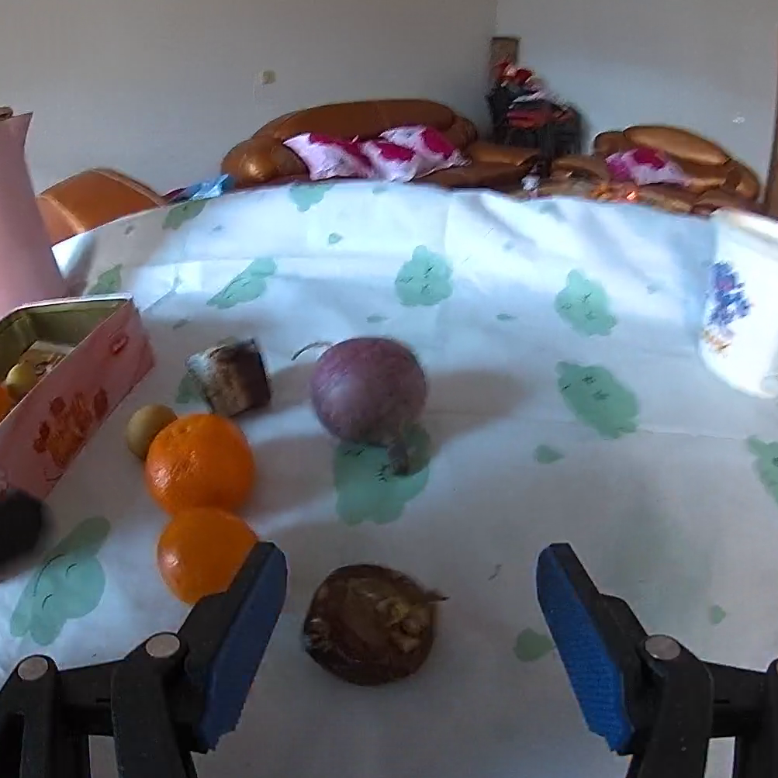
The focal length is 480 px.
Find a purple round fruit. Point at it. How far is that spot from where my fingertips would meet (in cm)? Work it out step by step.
Where the fingertips would meet: at (413, 558), depth: about 12.9 cm
Purple round fruit: at (369, 390), depth: about 19.0 cm
Ahead = object depth - fingertip depth = 19.0 - 12.9 = 6.1 cm
Right of the fingertips: about -1.7 cm
Down from the fingertips: about -5.1 cm
Straight-line distance = sqrt(ahead^2 + right^2 + down^2) = sqrt(6.1^2 + (-1.7)^2 + (-5.1)^2) = 8.1 cm
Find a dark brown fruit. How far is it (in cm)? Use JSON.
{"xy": [373, 623], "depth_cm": 12.7}
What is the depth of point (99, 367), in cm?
23.2
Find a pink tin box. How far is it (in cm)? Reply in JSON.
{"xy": [93, 390], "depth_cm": 22.9}
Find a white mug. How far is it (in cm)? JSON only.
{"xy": [769, 312], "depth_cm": 20.8}
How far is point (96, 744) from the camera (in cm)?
10.6
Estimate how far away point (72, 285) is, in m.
0.408
